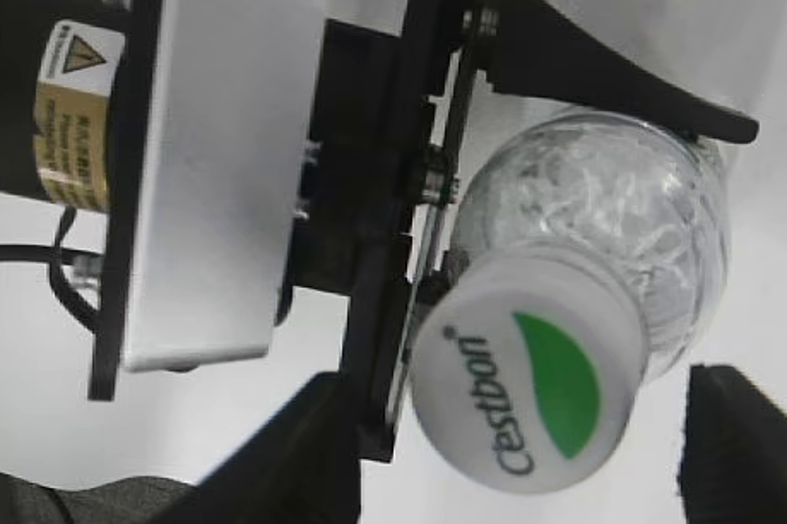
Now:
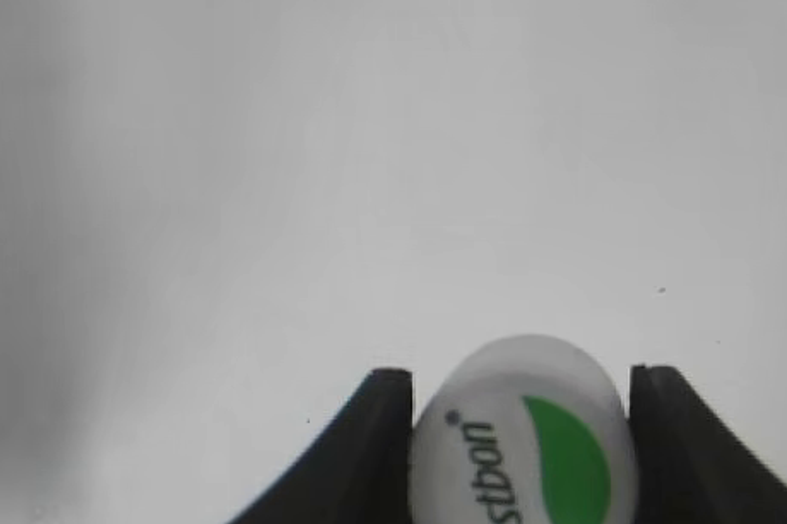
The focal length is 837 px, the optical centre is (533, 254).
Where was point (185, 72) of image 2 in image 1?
out of view
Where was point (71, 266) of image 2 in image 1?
out of view
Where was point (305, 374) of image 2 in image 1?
out of view
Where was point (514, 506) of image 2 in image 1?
moved
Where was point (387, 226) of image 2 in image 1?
out of view
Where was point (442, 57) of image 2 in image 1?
out of view
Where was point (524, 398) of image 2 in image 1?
moved
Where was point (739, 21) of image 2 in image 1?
out of view
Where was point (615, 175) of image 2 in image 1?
out of view
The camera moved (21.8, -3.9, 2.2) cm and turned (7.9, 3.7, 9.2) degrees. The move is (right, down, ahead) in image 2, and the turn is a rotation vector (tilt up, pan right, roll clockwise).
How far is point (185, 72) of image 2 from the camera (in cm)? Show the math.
Match in image 1: out of view, so can't triangulate
Depth ≈ 22.9 cm
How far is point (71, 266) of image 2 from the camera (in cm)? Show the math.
Match in image 1: out of view, so can't triangulate
Depth ≈ 24.5 cm
